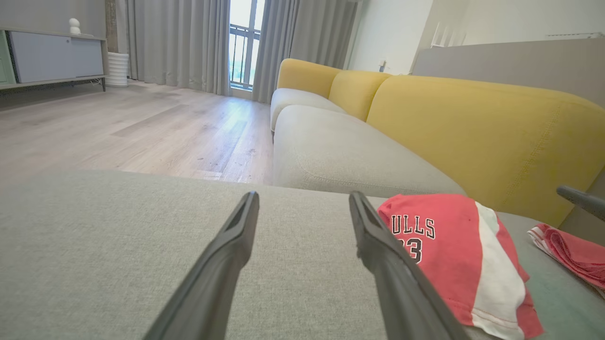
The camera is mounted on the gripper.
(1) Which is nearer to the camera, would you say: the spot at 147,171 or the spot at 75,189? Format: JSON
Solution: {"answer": "spot at 75,189"}
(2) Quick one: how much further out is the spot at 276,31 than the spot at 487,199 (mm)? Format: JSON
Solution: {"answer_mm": 2436}
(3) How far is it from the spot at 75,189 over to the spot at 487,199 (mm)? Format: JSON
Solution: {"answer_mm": 955}
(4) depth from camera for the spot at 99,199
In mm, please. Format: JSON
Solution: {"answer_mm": 284}
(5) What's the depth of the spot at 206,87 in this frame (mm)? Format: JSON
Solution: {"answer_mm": 3310}
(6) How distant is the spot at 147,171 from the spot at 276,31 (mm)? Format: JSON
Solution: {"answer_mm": 2892}
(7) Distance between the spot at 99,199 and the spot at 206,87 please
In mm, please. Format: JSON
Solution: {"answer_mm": 3506}
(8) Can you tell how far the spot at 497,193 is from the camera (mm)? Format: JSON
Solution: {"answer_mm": 669}
